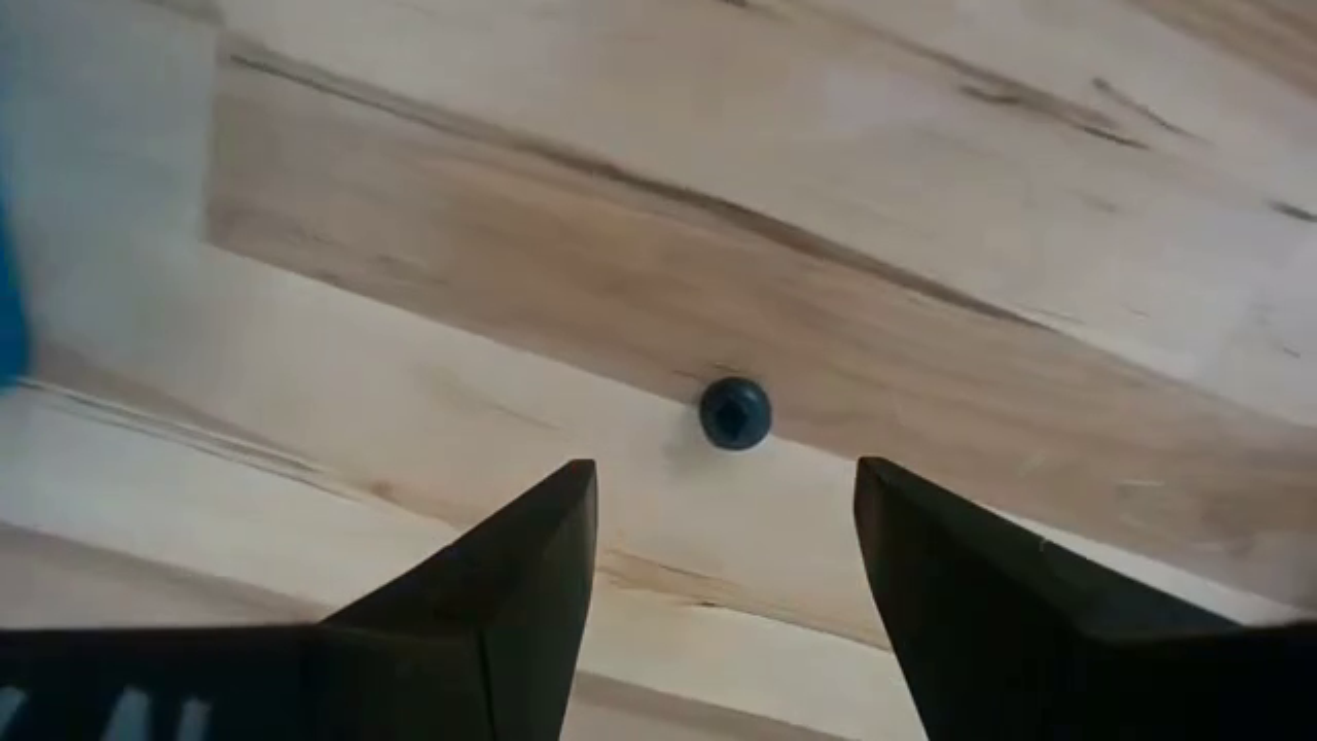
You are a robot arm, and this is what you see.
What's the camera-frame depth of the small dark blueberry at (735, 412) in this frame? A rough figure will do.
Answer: 14 centimeters
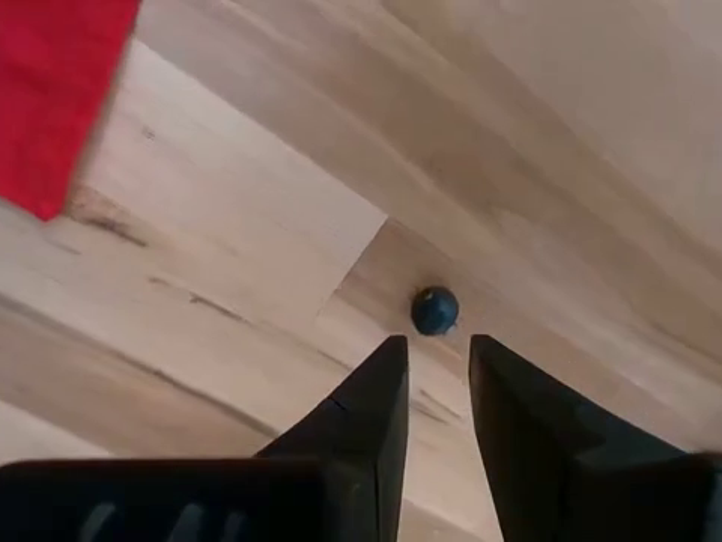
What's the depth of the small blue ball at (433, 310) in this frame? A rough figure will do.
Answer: 15 centimeters
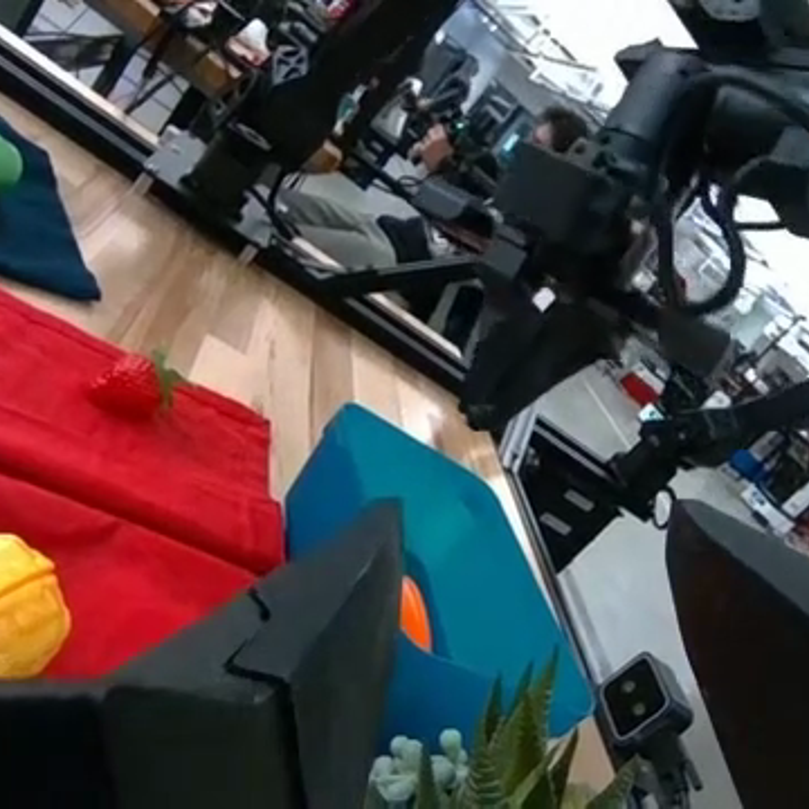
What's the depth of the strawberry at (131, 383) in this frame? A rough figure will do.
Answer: 38 centimeters
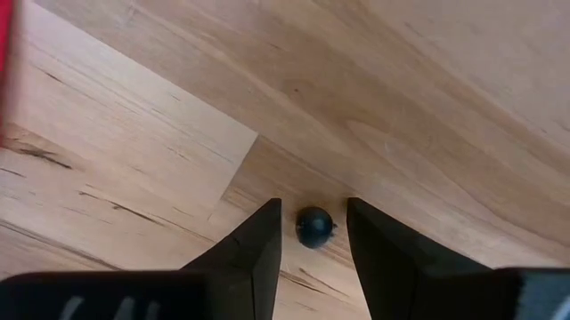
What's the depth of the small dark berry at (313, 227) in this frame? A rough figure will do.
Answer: 11 centimeters
